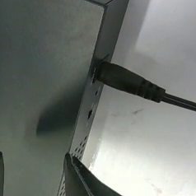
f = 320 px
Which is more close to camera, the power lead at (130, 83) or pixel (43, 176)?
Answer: Closer: the power lead at (130, 83)
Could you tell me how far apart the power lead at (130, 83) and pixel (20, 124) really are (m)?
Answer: roughly 0.054 meters
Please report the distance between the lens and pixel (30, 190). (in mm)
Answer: Depth: 167 millimeters.
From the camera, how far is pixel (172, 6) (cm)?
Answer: It's about 12.4 centimeters away.
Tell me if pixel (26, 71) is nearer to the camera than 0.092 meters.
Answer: Nope.
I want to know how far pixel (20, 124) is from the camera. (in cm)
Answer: Somewhere near 14.5 centimeters.
